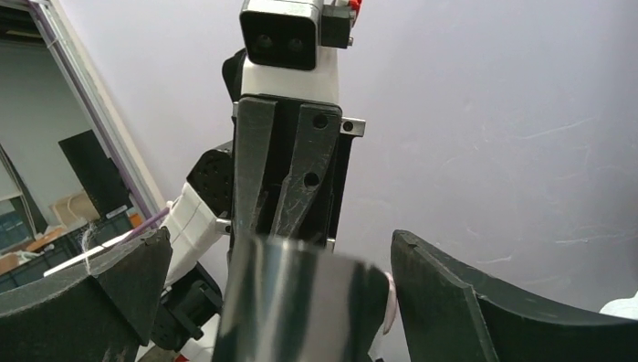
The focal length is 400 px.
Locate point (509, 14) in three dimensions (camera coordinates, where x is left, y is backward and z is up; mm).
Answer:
(-287, -613, 251)

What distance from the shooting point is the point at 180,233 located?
1.374ft

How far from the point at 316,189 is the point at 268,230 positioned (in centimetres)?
3.3

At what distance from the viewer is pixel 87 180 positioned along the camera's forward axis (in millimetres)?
850

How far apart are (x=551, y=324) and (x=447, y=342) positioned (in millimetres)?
41

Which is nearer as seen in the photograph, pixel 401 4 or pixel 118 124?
pixel 401 4

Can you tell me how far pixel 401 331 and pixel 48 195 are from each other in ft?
9.761

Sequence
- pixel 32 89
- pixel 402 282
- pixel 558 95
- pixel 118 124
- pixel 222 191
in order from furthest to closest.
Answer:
1. pixel 32 89
2. pixel 118 124
3. pixel 558 95
4. pixel 222 191
5. pixel 402 282

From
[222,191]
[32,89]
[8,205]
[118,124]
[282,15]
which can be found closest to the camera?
[282,15]

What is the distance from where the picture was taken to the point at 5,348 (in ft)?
0.202

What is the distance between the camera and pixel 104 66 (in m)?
0.745

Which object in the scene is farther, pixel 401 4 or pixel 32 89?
pixel 32 89

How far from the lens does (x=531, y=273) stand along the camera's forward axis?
698 mm

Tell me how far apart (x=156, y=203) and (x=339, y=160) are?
61.7 cm

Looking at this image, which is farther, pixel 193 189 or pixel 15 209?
pixel 15 209

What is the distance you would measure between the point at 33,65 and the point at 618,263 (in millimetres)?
3852

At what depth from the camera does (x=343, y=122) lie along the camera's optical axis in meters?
0.235

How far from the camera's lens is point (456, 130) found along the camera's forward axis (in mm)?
665

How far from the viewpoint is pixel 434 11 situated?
63.0 cm

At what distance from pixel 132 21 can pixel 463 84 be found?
0.594 meters

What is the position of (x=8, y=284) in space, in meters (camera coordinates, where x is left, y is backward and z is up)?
(1.661, -1.999, -0.554)

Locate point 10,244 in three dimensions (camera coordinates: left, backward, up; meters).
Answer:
(2.065, -2.507, -0.424)

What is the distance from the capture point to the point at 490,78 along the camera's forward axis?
2.095 ft
